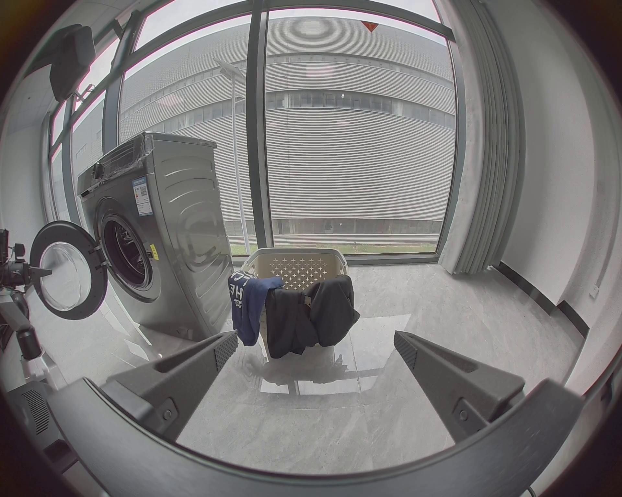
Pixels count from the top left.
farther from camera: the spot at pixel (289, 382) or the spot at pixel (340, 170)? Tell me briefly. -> Looks like the spot at pixel (340, 170).
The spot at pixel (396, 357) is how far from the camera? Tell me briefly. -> Roughly 58.9 cm from the viewpoint.
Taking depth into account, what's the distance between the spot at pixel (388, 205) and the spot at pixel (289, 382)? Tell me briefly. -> 122.9 cm
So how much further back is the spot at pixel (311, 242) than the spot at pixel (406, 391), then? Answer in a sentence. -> That's about 84.2 cm.
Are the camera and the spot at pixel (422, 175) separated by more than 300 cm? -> Nope
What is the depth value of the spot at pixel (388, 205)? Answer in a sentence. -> It's 117.2 cm away.
